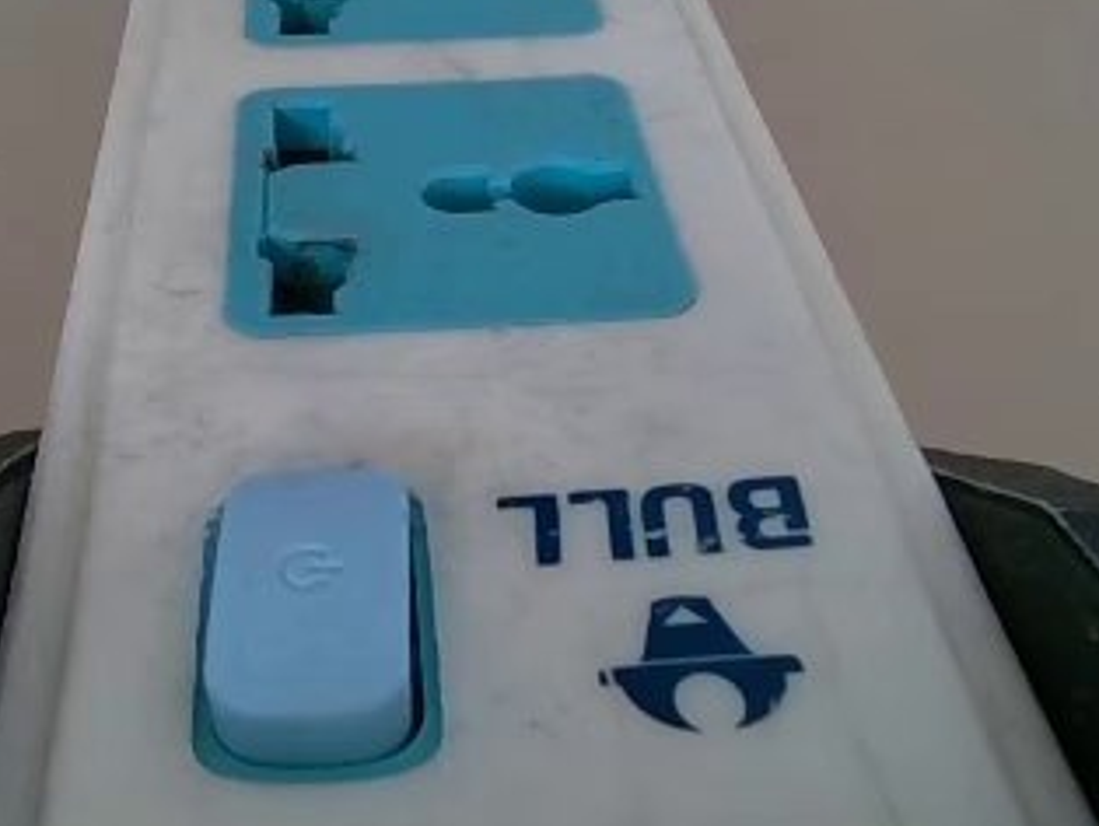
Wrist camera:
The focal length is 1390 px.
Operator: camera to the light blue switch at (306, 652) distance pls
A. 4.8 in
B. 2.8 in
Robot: B
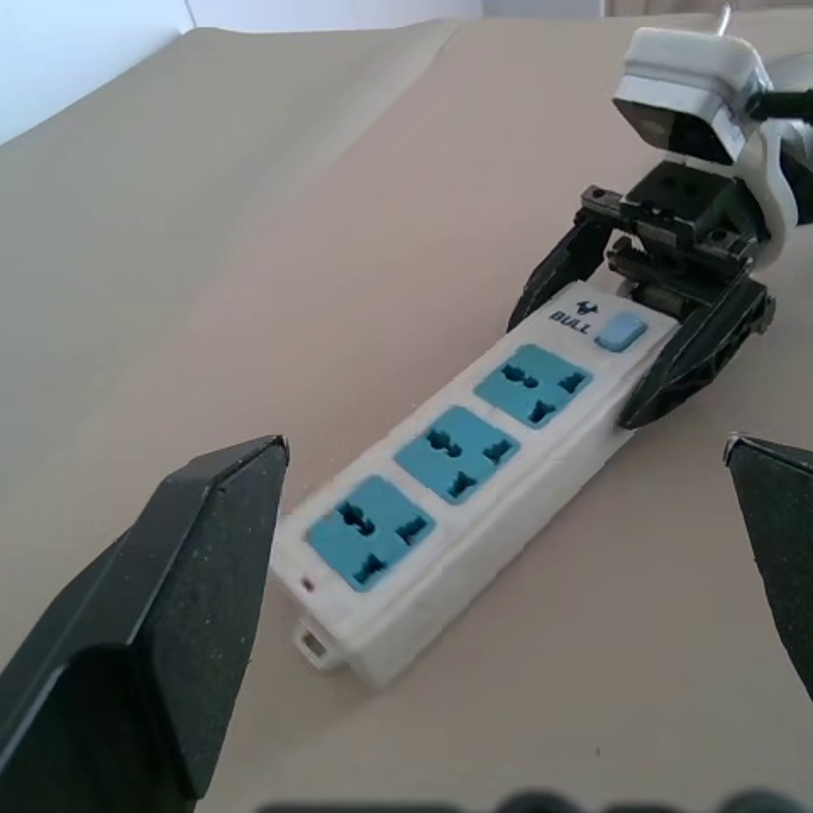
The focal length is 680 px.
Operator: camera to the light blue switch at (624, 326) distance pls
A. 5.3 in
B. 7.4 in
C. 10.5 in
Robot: C
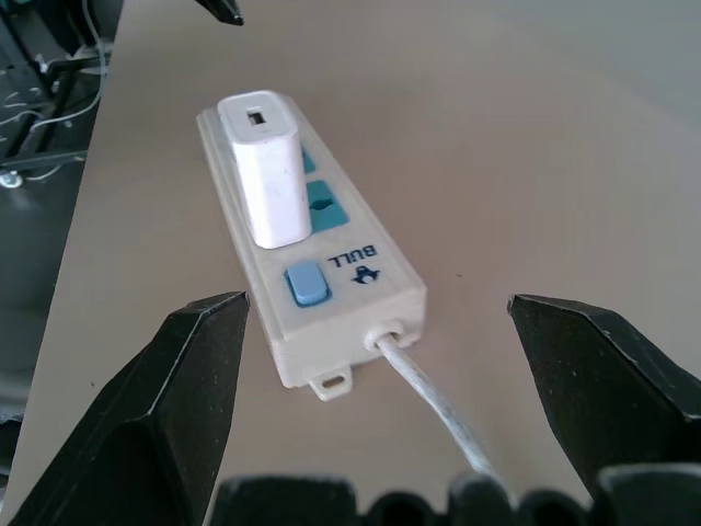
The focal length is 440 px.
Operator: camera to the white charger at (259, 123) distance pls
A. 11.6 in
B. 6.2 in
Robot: B
